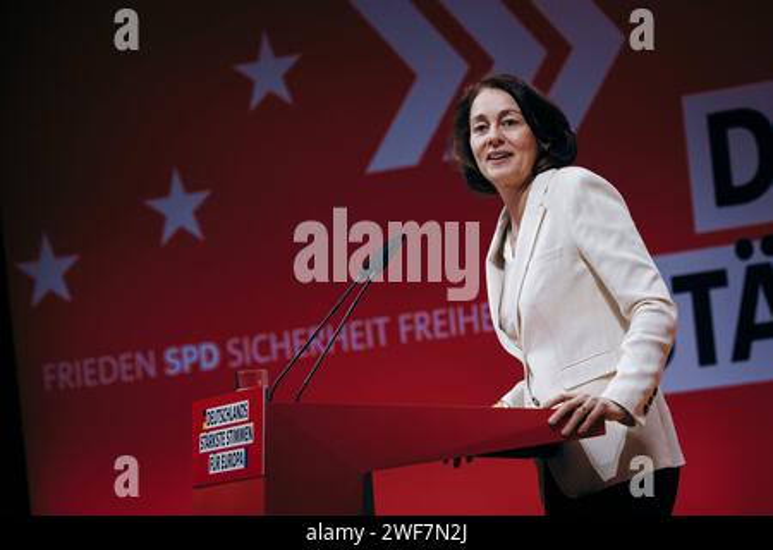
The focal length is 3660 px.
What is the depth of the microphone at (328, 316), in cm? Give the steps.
Opposite edges: (386, 242), (271, 399)
Actual size across the line of sight ≈ 34.9 cm
Apparent size = √((386 - 271)² + (399 - 242)²) = 195 px
Depth = focal length · actual size / apparent size = 3660 · 34.9 / 195 = 655.0 cm
